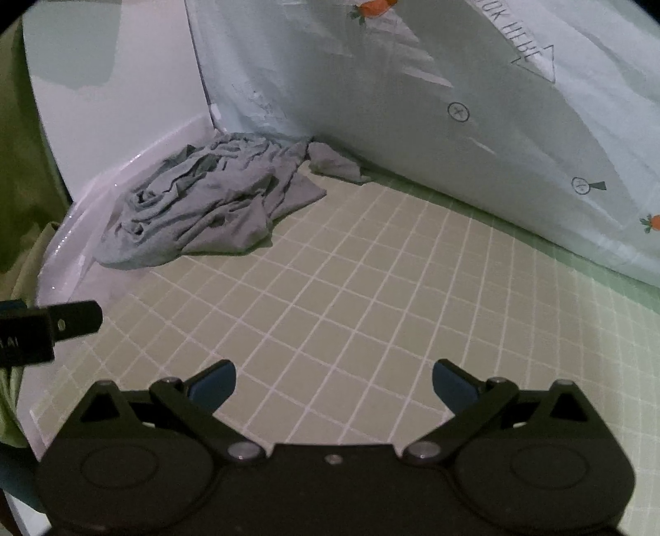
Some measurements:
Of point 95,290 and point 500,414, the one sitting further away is point 95,290.
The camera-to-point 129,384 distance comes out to 25.4 centimetres.
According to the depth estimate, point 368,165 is 49.5 centimetres from the camera.
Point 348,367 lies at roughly 26.6 centimetres from the camera.
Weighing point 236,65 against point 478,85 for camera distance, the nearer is point 478,85.
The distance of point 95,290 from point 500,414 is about 48.9 centimetres.
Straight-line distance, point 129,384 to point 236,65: 59.3 centimetres.
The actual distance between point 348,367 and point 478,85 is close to 34.5 centimetres.
